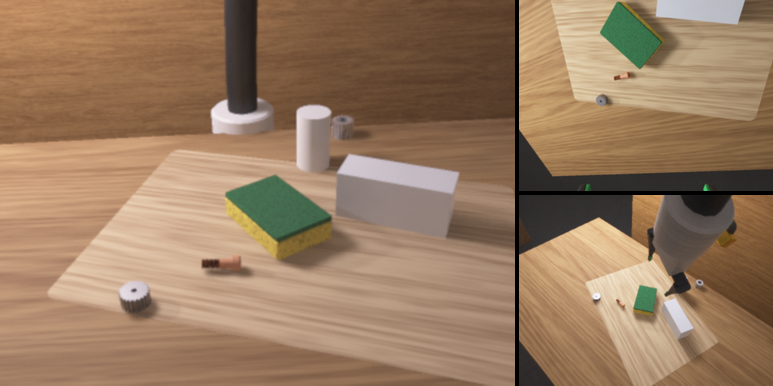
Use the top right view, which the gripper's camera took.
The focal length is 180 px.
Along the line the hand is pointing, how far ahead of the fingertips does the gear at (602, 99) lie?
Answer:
approximately 0.301 m
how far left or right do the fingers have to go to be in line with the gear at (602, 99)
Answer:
0.097 m to the left
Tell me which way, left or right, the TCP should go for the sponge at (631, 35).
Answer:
left
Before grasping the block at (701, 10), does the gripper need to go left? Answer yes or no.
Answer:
no
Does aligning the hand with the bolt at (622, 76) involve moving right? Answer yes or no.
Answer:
no
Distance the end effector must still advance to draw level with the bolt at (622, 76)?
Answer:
approximately 0.290 m
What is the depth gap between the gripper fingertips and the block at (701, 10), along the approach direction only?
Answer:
approximately 0.215 m
